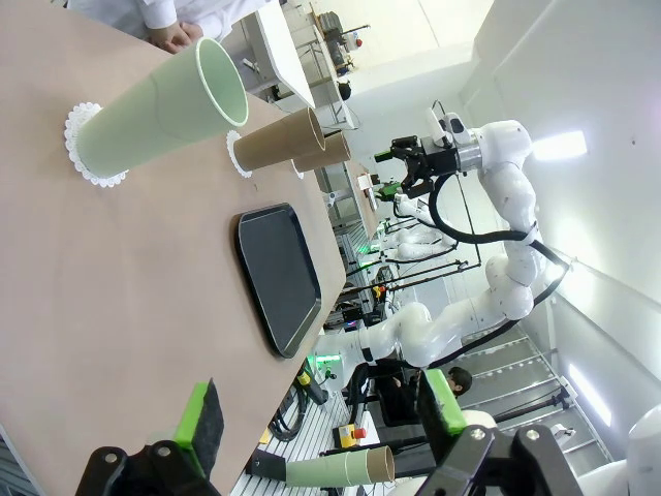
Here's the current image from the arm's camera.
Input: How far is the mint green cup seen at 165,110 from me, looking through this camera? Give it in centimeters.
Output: 26.5 cm
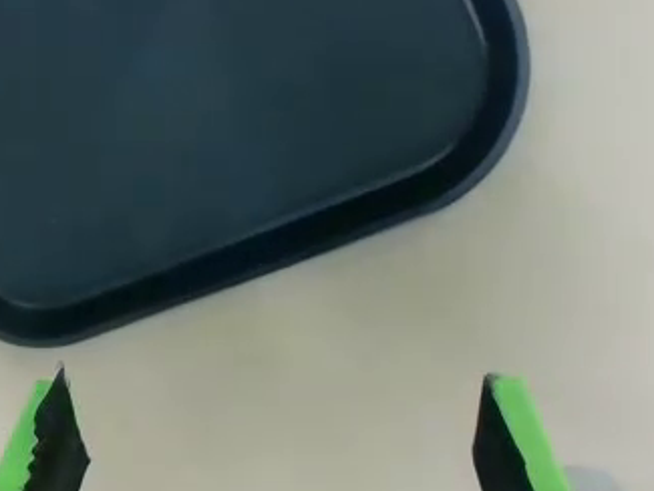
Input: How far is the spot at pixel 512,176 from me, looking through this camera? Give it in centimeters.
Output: 27.5 cm
